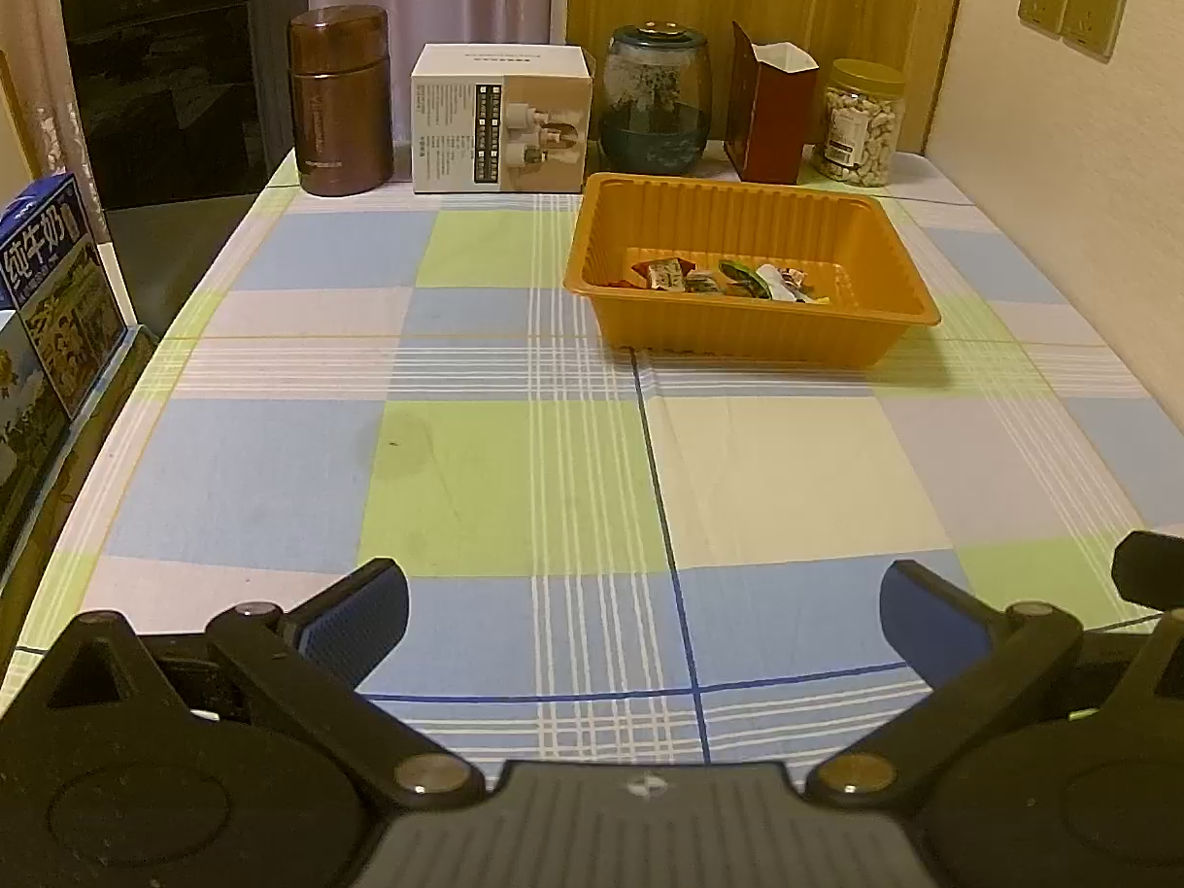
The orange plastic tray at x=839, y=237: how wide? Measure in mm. 270 millimeters
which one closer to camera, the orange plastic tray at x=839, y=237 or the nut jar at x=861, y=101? The orange plastic tray
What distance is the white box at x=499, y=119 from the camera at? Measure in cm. 68.2 centimeters
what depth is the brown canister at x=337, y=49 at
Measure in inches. 24.4 inches
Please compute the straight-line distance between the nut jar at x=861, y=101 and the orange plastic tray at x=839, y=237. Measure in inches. 8.9 inches
